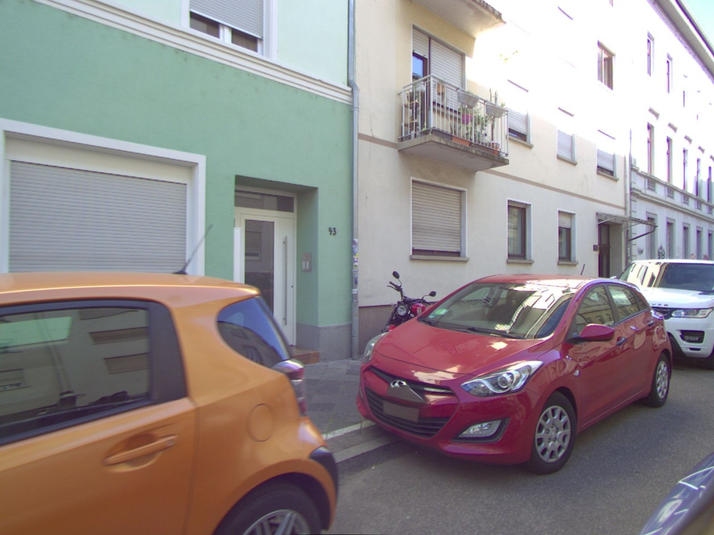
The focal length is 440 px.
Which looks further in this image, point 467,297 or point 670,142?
point 670,142

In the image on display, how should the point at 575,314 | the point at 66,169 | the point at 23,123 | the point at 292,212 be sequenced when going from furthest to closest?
the point at 292,212 → the point at 66,169 → the point at 23,123 → the point at 575,314

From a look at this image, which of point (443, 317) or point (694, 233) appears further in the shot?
point (694, 233)

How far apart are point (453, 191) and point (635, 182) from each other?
1087cm

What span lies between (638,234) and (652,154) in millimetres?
4642

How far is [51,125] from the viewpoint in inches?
178

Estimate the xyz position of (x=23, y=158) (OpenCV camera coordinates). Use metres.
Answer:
(-3.52, -1.10, 4.51)

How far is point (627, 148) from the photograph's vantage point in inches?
651

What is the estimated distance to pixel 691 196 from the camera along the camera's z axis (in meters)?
22.6

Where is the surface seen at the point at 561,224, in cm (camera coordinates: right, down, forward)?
(628, -127, 1393)

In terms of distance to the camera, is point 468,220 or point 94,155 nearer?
point 94,155

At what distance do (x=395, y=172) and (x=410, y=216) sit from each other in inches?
34.3

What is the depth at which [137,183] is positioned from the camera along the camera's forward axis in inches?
208

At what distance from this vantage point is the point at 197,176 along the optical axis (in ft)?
18.5

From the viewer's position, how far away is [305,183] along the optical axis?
6756 mm

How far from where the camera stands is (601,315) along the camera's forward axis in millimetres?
4490

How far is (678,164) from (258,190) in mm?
21825

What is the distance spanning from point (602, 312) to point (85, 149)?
18.9ft

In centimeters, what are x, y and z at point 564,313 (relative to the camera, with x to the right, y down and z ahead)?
(184, 39, 403)

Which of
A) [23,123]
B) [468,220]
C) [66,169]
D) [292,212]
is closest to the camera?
[23,123]

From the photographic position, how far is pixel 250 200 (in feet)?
22.4

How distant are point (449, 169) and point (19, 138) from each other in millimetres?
7289

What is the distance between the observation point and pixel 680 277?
397 inches
